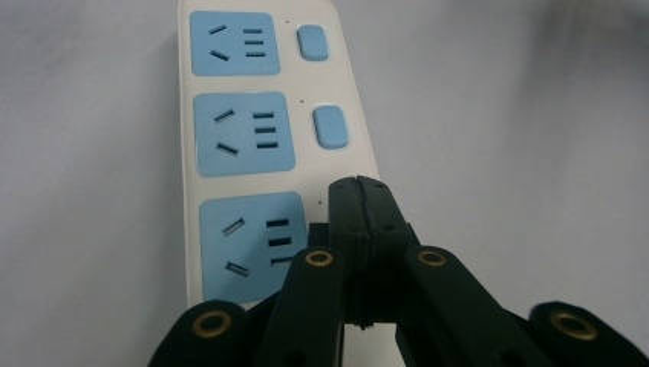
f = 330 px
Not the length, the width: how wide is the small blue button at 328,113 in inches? Approximately 0.5 inches
